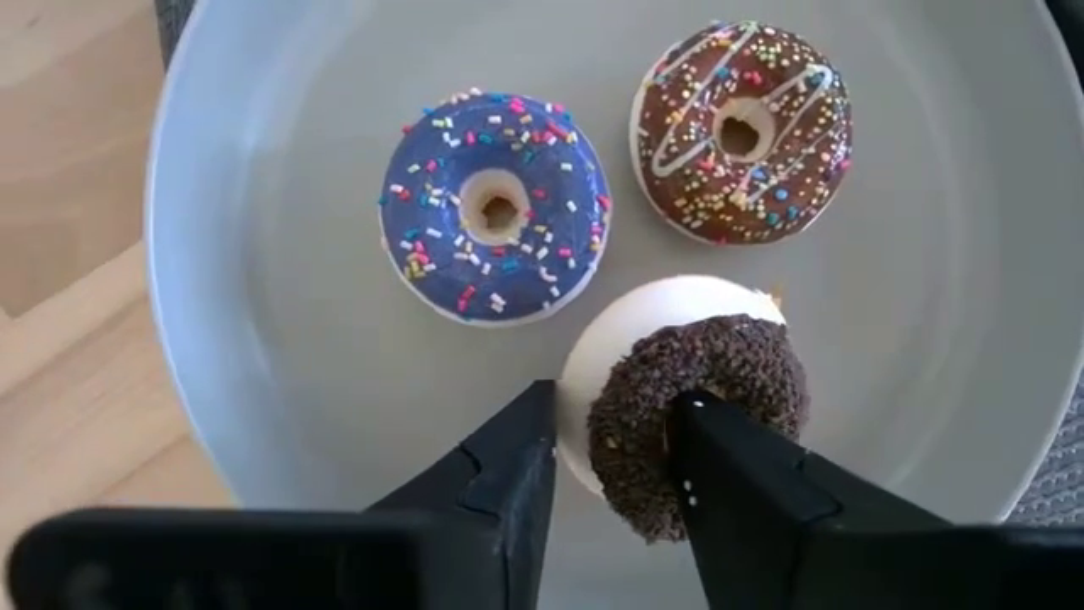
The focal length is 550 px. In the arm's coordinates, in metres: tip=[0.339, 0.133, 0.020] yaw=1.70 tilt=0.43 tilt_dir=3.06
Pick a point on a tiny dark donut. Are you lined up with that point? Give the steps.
Tiny dark donut: pixel (712, 382)
Going straight down, the gripper lands at: (597, 406)
Offset right in the picture ~ 0.017 m
Offset up in the picture ~ 0.006 m
Picture right, in the arm's axes = (cos(yaw), sin(yaw)) = (cos(1.70), sin(1.70)) = (-0.129, 0.992)
Picture up, in the arm's axes = (-sin(yaw), cos(yaw)) = (-0.992, -0.129)
Move = offset right * picture right + offset up * picture up = 0.017 * (-0.129, 0.992) + 0.006 * (-0.992, -0.129) = (-0.008, 0.016) m
New position = tip + move = (0.339, 0.133) + (-0.008, 0.016) = (0.331, 0.149) m
Distance to move = sqrt((-0.008)**2 + 0.016**2) = 0.018 m
Lined up (within 0.02 m)? 0.018 < 0.02, so yes
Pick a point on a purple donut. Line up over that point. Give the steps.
Purple donut: pixel (493, 209)
Going straight down, the gripper lands at: (597, 406)
Offset right in the picture ~ -0.021 m
Offset up in the picture ~ 0.042 m
Picture right, in the arm's axes = (cos(yaw), sin(yaw)) = (cos(1.70), sin(1.70)) = (-0.129, 0.992)
Picture up, in the arm's axes = (-sin(yaw), cos(yaw)) = (-0.992, -0.129)
Move = offset right * picture right + offset up * picture up = -0.021 * (-0.129, 0.992) + 0.042 * (-0.992, -0.129) = (-0.039, -0.026) m
New position = tip + move = (0.339, 0.133) + (-0.039, -0.026) = (0.300, 0.107) m
Distance to move = sqrt((-0.039)**2 + (-0.026)**2) = 0.047 m
Lined up before moving (within 0.02 m)? 0.047 >= 0.02, so no
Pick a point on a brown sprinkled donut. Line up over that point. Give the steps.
Brown sprinkled donut: pixel (744, 133)
Going straight down, the gripper lands at: (597, 406)
Offset right in the picture ~ 0.035 m
Offset up in the picture ~ 0.059 m
Picture right, in the arm's axes = (cos(yaw), sin(yaw)) = (cos(1.70), sin(1.70)) = (-0.129, 0.992)
Picture up, in the arm's axes = (-sin(yaw), cos(yaw)) = (-0.992, -0.129)
Move = offset right * picture right + offset up * picture up = 0.035 * (-0.129, 0.992) + 0.059 * (-0.992, -0.129) = (-0.063, 0.027) m
New position = tip + move = (0.339, 0.133) + (-0.063, 0.027) = (0.276, 0.160) m
Distance to move = sqrt((-0.063)**2 + 0.027**2) = 0.069 m
Lined up before moving (within 0.02 m)? 0.069 >= 0.02, so no
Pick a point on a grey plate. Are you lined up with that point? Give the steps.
Grey plate: pixel (290, 390)
Going straight down, the gripper lands at: (597, 406)
Offset right in the picture ~ -0.067 m
Offset up in the picture ~ 0.003 m
Picture right, in the arm's axes = (cos(yaw), sin(yaw)) = (cos(1.70), sin(1.70)) = (-0.129, 0.992)
Picture up, in the arm's axes = (-sin(yaw), cos(yaw)) = (-0.992, -0.129)
Move = offset right * picture right + offset up * picture up = -0.067 * (-0.129, 0.992) + 0.003 * (-0.992, -0.129) = (0.006, -0.067) m
New position = tip + move = (0.339, 0.133) + (0.006, -0.067) = (0.345, 0.066) m
Distance to move = sqrt(0.006**2 + (-0.067)**2) = 0.067 m
Lined up (within 0.02 m)? 0.067 >= 0.02, so no
